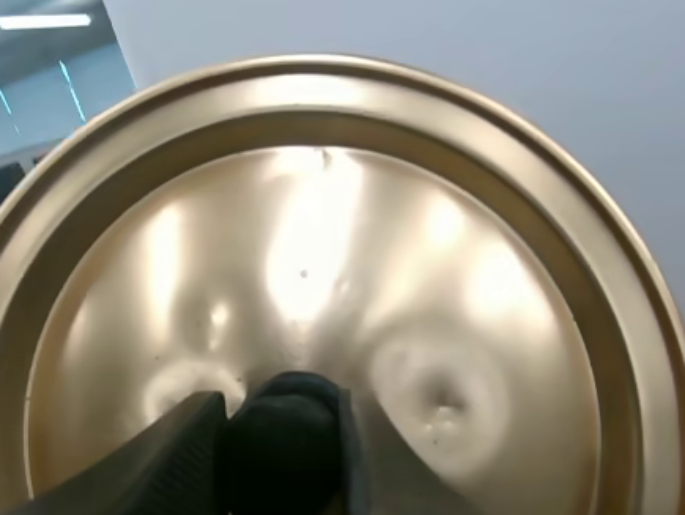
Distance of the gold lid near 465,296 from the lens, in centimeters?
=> 14.9
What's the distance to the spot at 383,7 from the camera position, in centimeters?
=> 55.6
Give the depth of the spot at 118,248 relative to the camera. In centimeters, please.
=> 15.9
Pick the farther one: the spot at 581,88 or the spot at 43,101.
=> spot at 43,101
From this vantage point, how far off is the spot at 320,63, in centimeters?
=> 15.4
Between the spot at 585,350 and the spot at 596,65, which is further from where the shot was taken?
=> spot at 596,65
